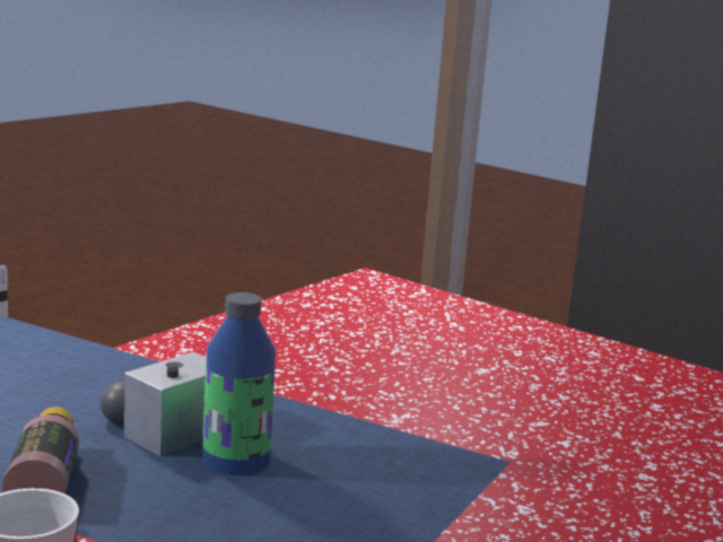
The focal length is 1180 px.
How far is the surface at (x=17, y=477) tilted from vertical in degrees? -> About 0 deg.
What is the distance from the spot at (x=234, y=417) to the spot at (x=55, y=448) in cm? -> About 15 centimetres.
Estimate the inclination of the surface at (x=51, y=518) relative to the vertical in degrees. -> About 9 deg.
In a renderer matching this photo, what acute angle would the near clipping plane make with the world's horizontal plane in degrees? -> About 73 deg.
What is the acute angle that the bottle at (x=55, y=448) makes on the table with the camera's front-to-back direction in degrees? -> About 7 deg.
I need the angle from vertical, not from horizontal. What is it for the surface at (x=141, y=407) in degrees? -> About 0 deg.
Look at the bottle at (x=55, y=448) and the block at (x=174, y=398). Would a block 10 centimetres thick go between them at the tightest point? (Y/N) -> N.
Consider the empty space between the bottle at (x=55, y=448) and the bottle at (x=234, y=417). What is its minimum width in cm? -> About 10 centimetres.
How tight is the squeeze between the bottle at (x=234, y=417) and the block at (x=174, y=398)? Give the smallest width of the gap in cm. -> About 2 centimetres.
